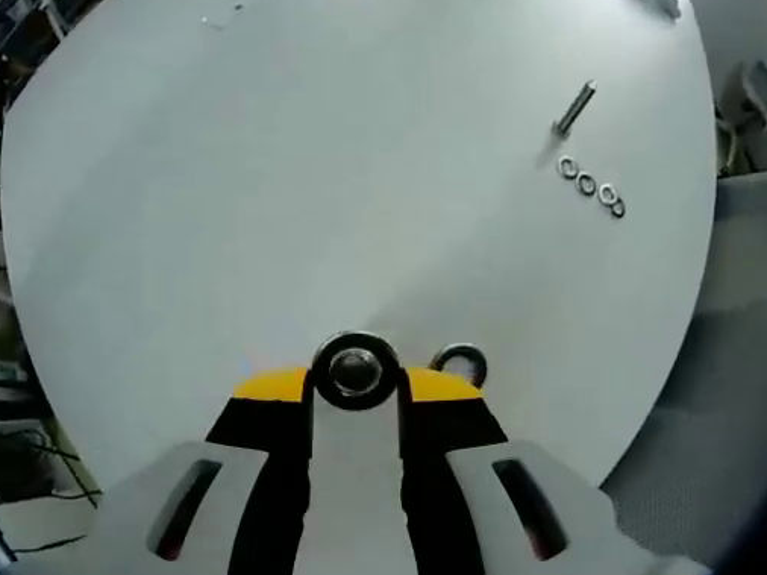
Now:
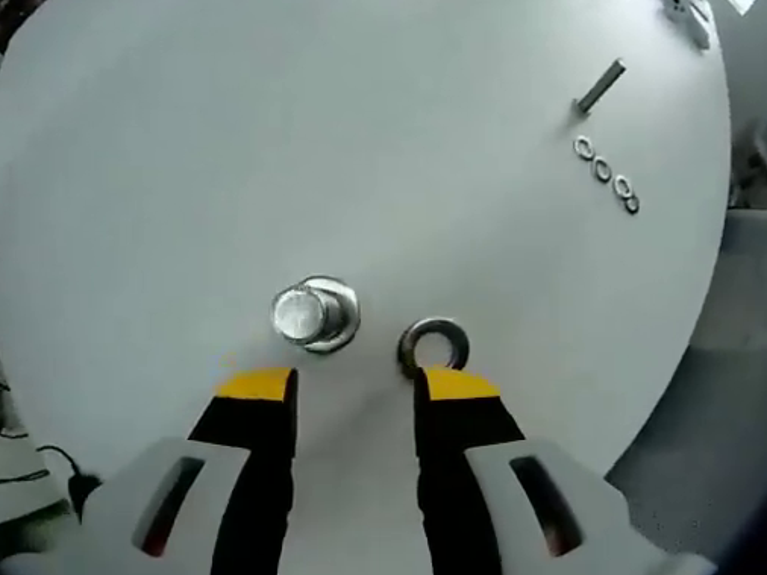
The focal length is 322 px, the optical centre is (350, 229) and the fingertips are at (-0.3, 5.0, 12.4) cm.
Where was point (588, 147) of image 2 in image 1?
[572, 165]
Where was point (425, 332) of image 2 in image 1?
[448, 356]
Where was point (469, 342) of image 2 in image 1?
[485, 360]
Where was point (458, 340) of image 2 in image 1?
[478, 360]
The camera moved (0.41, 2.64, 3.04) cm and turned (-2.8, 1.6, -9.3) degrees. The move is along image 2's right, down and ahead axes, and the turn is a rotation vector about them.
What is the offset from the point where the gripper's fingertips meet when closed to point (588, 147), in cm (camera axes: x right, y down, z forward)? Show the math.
Match in image 1: (572, 165)
Lens distortion: too large to triangulate
Depth: about 18.4 cm
Right of the camera: about 17.7 cm
Down from the camera: about -6.1 cm
Offset = (right, down, depth) - fingertips = (17.7, -6.1, 18.4) - (-0.3, 5.0, 12.4) = (18.0, -11.1, 6.0) cm
Between the fingers? no
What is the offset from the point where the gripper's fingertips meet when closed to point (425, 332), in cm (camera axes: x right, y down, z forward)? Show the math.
Match in image 1: (448, 356)
Lens distortion: too large to triangulate
Depth: about 15.4 cm
Right of the camera: about 3.8 cm
Down from the camera: about 5.2 cm
Offset = (right, down, depth) - fingertips = (3.8, 5.2, 15.4) - (-0.3, 5.0, 12.4) = (4.1, 0.2, 3.0) cm
Between the fingers? no
